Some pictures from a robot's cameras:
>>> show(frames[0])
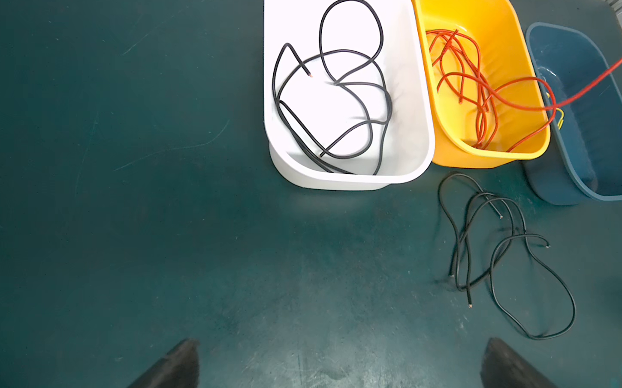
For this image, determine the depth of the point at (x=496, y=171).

about 365 mm

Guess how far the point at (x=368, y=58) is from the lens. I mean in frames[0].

about 356 mm

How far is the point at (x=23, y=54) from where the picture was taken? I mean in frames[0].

about 275 mm

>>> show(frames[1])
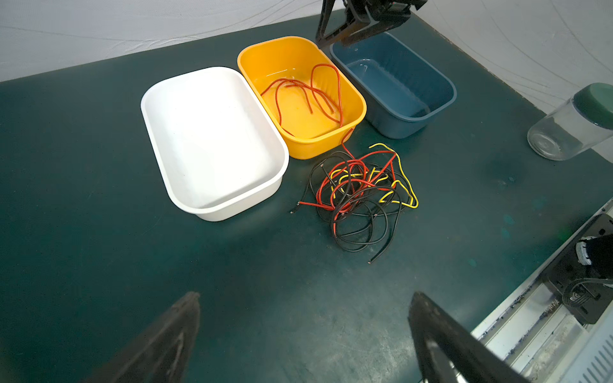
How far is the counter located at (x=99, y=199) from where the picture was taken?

about 321 mm

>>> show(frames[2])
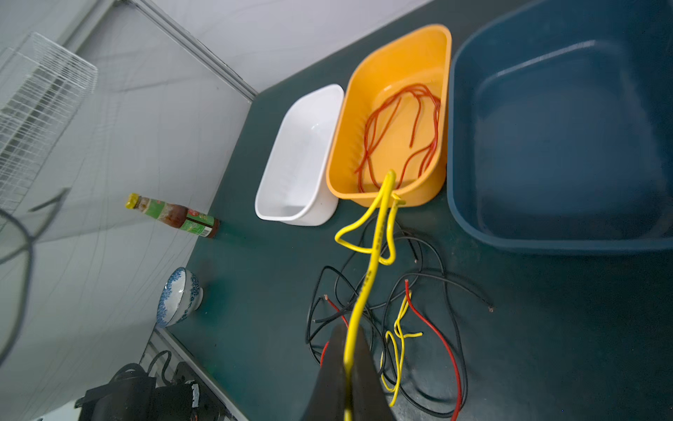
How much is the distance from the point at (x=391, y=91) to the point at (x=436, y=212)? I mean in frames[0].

about 147 mm

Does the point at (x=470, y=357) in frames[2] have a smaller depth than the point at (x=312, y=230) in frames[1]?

yep

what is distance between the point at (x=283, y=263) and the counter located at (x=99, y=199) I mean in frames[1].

about 292 mm

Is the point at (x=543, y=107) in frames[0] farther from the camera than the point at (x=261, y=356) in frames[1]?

yep

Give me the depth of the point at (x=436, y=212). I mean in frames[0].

about 326 mm

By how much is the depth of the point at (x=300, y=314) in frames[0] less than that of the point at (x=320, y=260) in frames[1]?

42 mm

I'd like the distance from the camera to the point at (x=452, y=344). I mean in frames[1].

about 69 mm

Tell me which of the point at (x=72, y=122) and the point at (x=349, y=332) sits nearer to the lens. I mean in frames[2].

the point at (x=349, y=332)

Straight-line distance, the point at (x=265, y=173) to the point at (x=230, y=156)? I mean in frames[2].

about 446 mm

